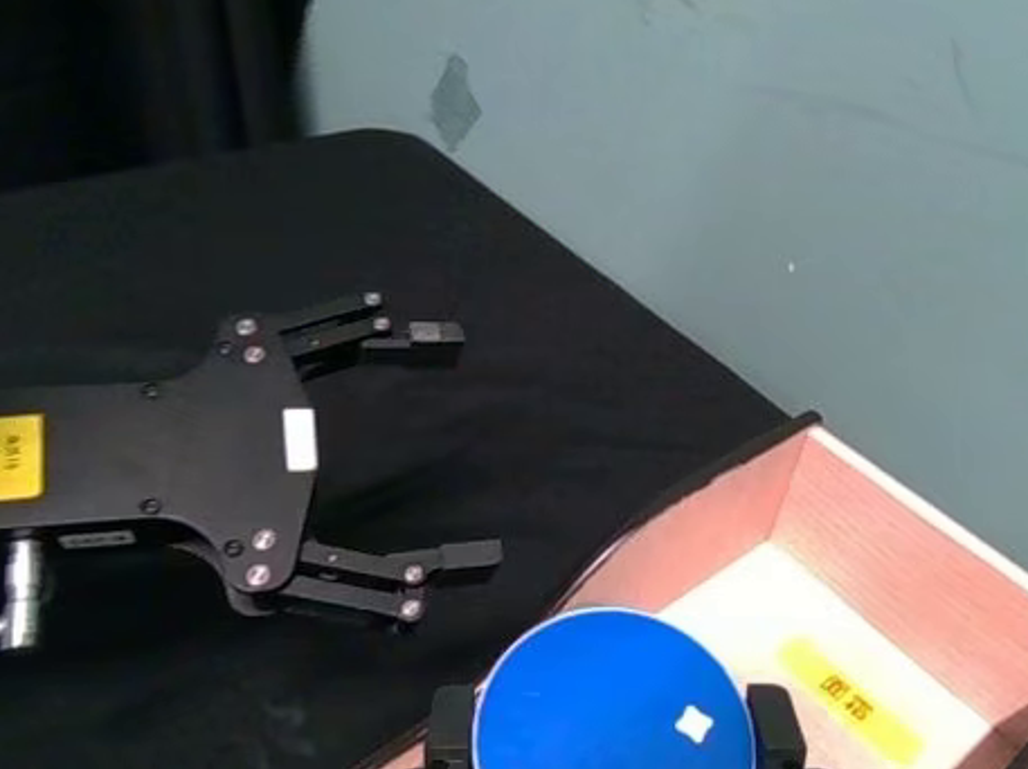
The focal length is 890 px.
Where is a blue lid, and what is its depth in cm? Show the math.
Pixel: (612, 749)
Endpoints: (473, 748), (752, 748)
Span in pixels = 752 - 473 = 279 px
Real span: about 4.8 cm
Depth = focal length * real span / span in pixels = 890 * 4.8 / 279 = 15.3 cm
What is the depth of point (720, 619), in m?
0.291
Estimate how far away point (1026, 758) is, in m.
0.209
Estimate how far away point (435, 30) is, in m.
0.678
